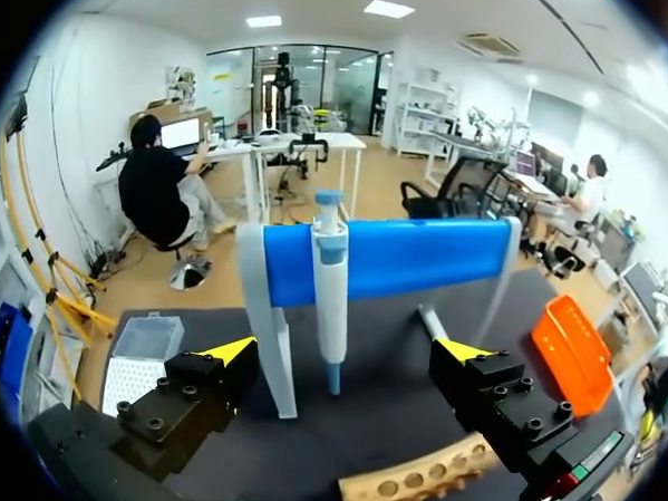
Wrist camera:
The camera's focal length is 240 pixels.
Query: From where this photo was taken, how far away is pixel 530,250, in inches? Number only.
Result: 76.3
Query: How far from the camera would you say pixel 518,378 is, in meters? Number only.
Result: 0.058
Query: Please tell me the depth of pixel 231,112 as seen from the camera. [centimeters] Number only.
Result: 439.7
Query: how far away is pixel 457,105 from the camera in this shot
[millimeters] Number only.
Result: 3601
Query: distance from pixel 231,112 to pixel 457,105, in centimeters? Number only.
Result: 487.5
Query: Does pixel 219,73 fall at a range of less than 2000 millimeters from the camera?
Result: nope
